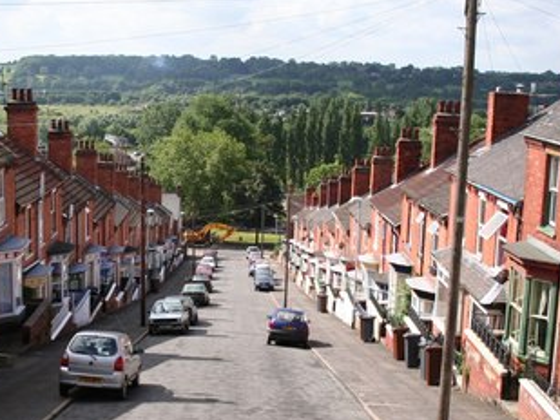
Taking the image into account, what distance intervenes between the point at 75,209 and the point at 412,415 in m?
25.1

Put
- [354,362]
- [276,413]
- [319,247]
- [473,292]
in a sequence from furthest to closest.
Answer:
[319,247]
[354,362]
[473,292]
[276,413]

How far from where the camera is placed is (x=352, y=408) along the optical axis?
23378 millimetres

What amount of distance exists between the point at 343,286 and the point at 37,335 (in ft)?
91.1

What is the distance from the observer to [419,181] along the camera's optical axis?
138ft

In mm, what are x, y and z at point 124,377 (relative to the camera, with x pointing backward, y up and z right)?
(-21815, -3910, -3632)

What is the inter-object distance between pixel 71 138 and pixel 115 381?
31.2 meters

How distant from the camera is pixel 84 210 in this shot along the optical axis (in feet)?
154

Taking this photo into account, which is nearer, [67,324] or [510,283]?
[510,283]

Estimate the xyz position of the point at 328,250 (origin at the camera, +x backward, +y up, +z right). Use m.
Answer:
(-66.86, -2.87, 3.38)

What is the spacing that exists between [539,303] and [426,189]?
16.9 meters

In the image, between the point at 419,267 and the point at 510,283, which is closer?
the point at 510,283

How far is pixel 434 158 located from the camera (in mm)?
46767

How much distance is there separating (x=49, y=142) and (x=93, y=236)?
5.49 metres

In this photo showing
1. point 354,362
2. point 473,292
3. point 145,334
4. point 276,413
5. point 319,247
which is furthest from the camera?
point 319,247

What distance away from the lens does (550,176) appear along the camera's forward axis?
23682mm

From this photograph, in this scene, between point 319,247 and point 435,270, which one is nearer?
point 435,270

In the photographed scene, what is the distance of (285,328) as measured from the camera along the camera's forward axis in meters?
37.9

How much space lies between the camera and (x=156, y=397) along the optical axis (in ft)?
75.5

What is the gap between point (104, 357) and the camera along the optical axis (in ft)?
70.8

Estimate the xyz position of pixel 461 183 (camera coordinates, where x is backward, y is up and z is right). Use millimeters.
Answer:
(-16599, 440, 3085)

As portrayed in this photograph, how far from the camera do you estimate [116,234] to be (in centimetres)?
6119

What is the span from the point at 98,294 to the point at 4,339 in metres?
17.9
